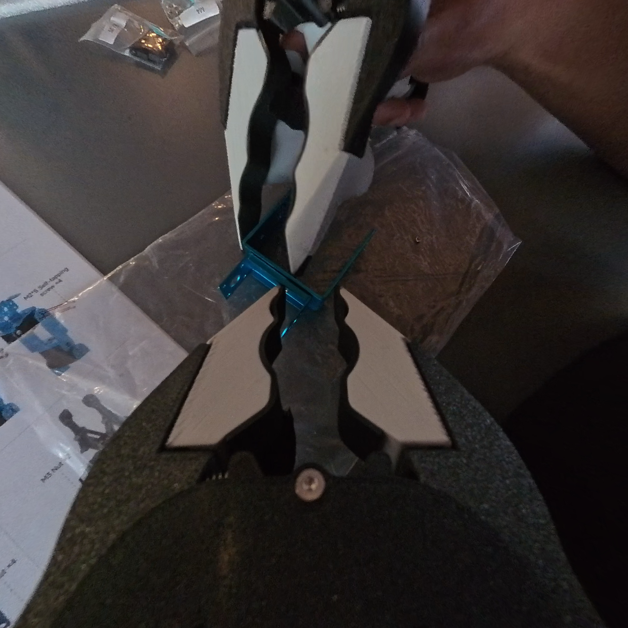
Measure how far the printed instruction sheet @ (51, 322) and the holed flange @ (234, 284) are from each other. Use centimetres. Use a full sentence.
The estimated distance from the holed flange @ (234, 284) to the printed instruction sheet @ (51, 322) is 10.0 centimetres.
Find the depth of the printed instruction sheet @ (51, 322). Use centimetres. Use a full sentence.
Looking through the camera, the printed instruction sheet @ (51, 322) is about 14.4 centimetres away.
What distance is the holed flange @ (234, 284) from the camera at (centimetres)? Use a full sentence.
The estimated depth of the holed flange @ (234, 284) from the camera is 15.8 centimetres.
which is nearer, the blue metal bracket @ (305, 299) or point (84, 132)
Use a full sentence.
Out of the blue metal bracket @ (305, 299) and point (84, 132), closest to the camera is the blue metal bracket @ (305, 299).
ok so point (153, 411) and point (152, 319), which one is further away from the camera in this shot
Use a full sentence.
Between point (152, 319) and point (153, 411), the one that lies farther from the camera is point (152, 319).
